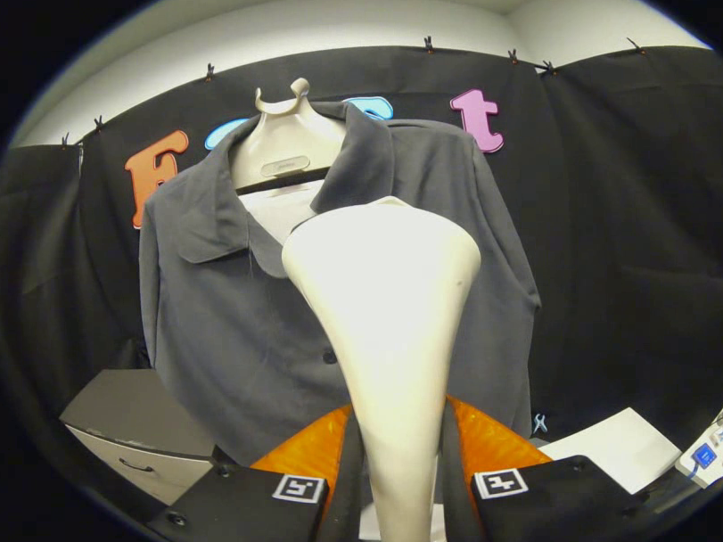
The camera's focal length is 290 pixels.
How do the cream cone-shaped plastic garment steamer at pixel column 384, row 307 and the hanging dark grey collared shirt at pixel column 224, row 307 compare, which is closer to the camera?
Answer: The cream cone-shaped plastic garment steamer.
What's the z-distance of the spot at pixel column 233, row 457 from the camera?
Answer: 11.2 in.
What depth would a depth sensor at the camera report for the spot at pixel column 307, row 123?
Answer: 10.7 in.
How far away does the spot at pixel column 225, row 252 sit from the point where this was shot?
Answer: 10.2 in.
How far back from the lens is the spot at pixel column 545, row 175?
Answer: 36.4 in.
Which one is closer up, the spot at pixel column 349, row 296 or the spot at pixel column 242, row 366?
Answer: The spot at pixel column 349, row 296.
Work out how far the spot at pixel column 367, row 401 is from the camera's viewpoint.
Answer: 4.4 in.
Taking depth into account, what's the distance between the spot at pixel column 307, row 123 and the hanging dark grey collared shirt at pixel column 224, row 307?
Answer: 9.5 in.
